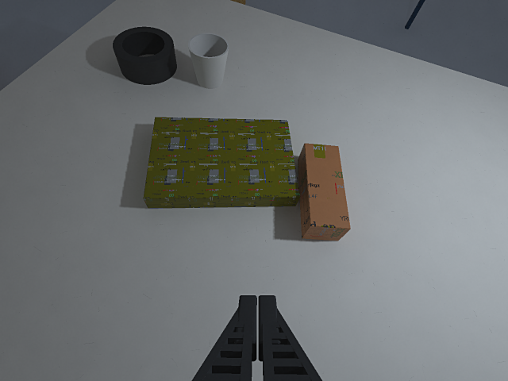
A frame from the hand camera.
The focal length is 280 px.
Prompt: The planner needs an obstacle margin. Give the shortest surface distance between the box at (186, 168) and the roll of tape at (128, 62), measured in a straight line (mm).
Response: 116mm

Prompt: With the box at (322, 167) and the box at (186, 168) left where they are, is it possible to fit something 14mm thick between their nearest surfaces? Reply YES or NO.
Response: NO

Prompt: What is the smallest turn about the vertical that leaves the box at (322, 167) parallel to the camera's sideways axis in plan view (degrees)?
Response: 88 deg

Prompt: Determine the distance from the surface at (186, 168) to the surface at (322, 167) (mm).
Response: 204mm

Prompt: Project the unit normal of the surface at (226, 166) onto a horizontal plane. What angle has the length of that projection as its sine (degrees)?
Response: 0 deg

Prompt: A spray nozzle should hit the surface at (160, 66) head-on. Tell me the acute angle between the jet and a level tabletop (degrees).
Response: 0 deg

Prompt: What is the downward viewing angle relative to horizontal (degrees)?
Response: 60 deg

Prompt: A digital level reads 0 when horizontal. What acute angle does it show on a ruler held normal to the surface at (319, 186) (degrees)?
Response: 90 deg

